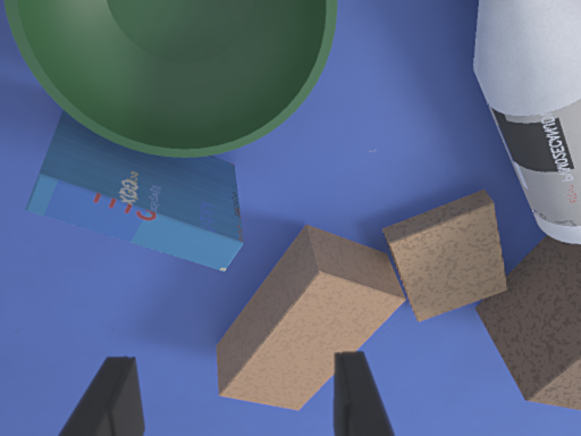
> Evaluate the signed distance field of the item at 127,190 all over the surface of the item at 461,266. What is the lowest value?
0.095 m
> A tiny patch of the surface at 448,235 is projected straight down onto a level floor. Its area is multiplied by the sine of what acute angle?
90 deg
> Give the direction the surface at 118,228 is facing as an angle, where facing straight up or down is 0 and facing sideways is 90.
0 deg
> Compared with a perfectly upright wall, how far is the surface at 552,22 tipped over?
68 deg
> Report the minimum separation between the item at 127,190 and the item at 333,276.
0.053 m
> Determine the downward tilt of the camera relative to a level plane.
50 deg
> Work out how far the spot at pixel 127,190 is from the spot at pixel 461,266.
0.200 m
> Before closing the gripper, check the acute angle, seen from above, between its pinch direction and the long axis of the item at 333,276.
59 deg
